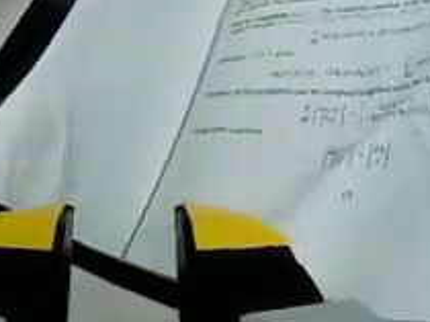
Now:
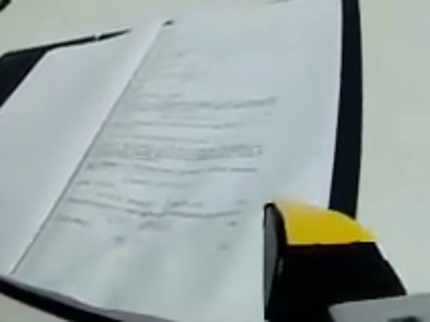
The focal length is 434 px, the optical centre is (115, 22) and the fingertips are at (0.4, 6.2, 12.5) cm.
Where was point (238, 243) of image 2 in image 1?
out of view
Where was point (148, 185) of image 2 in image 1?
[359, 39]
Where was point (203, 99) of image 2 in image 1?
out of view
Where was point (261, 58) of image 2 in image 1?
out of view
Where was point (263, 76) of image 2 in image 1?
out of view
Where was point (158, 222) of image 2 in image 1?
[406, 101]
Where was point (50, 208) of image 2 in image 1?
[182, 113]
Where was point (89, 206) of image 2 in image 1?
[257, 98]
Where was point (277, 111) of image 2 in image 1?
out of view
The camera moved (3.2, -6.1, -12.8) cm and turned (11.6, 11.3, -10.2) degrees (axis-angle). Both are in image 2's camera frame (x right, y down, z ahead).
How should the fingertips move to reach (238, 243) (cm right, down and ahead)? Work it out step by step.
Same point in image 1: out of view, so can't triangulate
Depth ≈ 19.8 cm
Right of the camera ≈ 6.4 cm
Down from the camera ≈ 11.5 cm
Offset = (right, down, depth) - fingertips = (6.4, 11.5, 19.8) - (0.4, 6.2, 12.5) = (6.0, 5.3, 7.3) cm
Is that point where the fingertips would close? no
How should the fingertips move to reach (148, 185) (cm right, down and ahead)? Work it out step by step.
Same point in image 1: (359, 39)
Lens distortion: too large to triangulate
Depth ≈ 27.1 cm
Right of the camera ≈ 2.2 cm
Down from the camera ≈ 10.7 cm
Offset = (right, down, depth) - fingertips = (2.2, 10.7, 27.1) - (0.4, 6.2, 12.5) = (1.8, 4.5, 14.6) cm
Is that point where the fingertips would close? no
